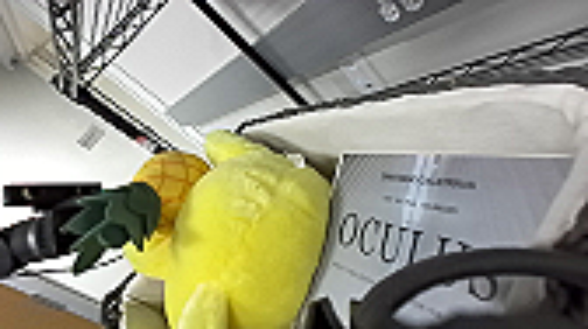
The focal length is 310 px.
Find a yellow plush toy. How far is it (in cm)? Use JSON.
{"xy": [232, 260], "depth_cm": 25.5}
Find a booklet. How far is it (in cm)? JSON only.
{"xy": [400, 201], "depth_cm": 23.1}
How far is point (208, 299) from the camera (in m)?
0.25
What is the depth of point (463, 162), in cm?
20.1
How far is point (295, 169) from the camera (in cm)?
29.4
